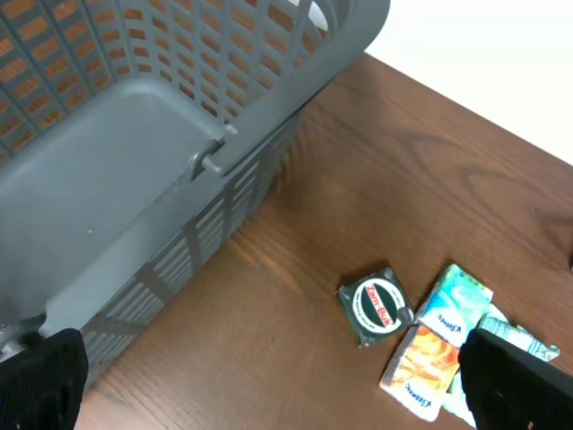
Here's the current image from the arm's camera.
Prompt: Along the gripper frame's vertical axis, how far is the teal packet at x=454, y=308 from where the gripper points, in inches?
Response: 7.5 in down.

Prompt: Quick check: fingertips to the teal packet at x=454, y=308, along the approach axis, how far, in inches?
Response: 9.7 in.

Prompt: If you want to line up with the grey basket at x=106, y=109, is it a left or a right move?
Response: Left.

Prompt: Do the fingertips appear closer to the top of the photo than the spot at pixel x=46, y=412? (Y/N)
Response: Y.

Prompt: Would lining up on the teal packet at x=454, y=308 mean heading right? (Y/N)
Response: Y.

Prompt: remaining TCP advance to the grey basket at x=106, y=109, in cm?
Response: 39.3 cm.

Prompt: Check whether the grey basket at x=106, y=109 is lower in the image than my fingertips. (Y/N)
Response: N.

